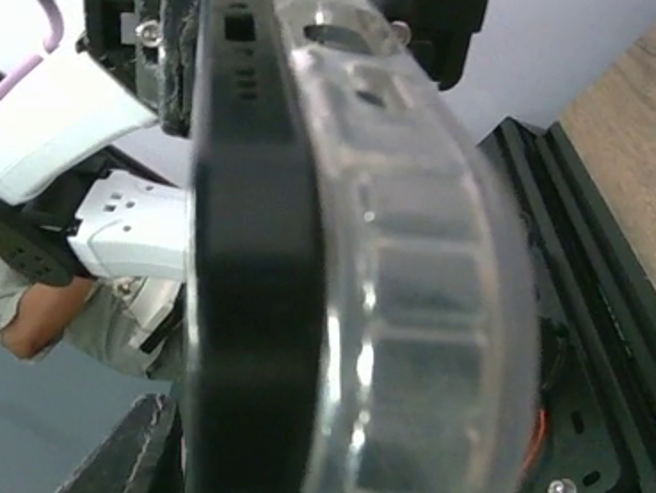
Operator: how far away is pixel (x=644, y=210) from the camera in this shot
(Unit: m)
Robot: Roughly 0.475 m.
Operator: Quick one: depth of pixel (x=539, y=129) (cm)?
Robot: Somewhere near 70.8 cm.
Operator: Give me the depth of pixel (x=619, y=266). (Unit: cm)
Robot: About 46.8 cm from the camera.
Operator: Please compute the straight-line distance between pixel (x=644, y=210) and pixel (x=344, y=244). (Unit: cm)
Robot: Best guess: 46.9 cm.
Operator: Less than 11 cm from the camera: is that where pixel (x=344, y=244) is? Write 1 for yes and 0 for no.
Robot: 1
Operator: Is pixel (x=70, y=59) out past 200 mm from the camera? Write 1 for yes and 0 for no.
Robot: 1
